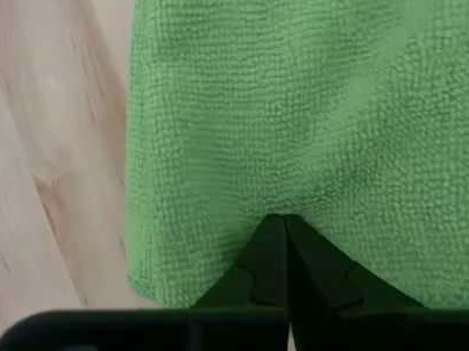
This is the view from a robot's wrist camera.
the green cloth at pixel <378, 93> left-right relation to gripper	right
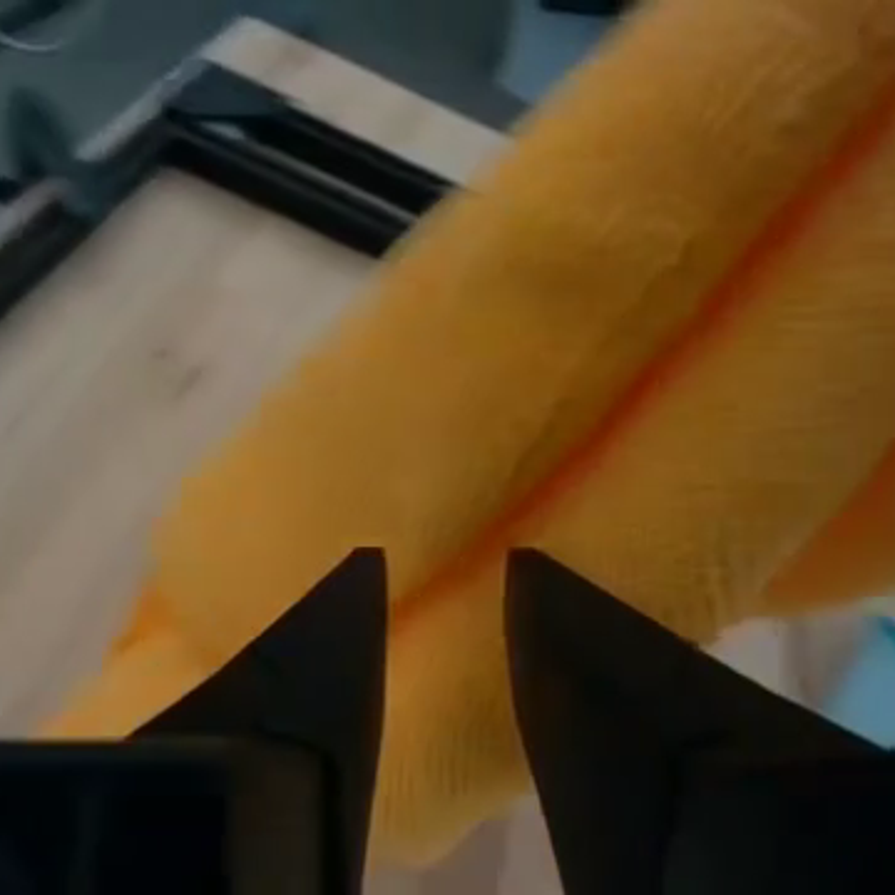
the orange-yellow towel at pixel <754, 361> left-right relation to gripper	right
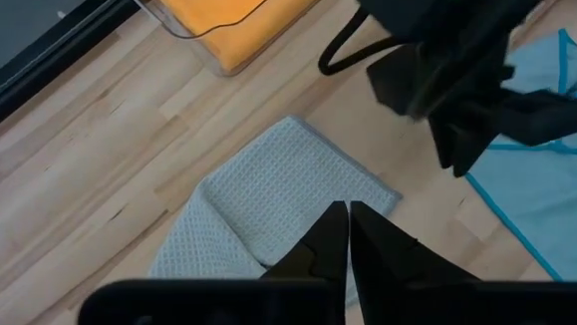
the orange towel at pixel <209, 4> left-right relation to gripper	left
